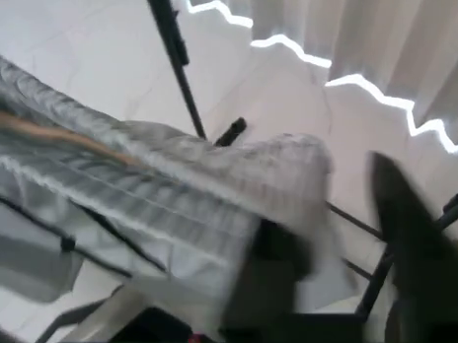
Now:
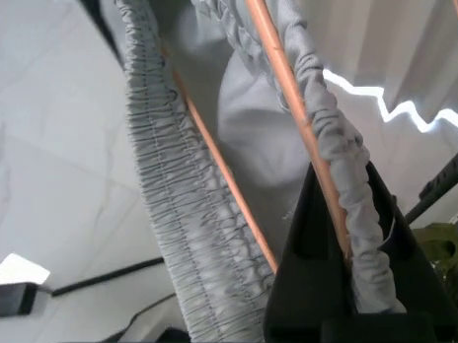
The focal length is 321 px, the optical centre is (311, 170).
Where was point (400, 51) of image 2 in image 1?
[438, 64]
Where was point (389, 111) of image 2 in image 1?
[417, 126]
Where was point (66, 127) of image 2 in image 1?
[91, 91]
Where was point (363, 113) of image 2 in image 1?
[390, 125]
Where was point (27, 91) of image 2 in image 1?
[61, 51]
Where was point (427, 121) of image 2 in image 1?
[455, 143]
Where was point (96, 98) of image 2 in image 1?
[125, 68]
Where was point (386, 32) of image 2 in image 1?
[427, 42]
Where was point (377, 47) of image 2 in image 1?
[415, 58]
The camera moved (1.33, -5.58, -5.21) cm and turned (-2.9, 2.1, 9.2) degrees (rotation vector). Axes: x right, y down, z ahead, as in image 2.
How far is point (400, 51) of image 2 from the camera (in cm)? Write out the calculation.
Same point in image 1: (438, 64)
Lens distortion: small
Without the rotation = (438, 64) rotated by (2.9, -2.1, -9.2) degrees = (407, 29)
Shift in y = 29 − 51 = -22 px
Pixels from centre = 29 − 170 = -141 px
Depth = (focal length × move down − pixels from centre × move ahead) / shift = (321 × (-5.58) − (-141) × (-5.21)) / (-22) = (-1791.18 − 734.61) / (-22) = -2525.79 / (-22) = 114.8 cm
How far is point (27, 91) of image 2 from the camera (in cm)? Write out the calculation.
Same point in image 1: (61, 51)
Lens distortion: too large to triangulate
Depth by eye ≈ 132.9 cm
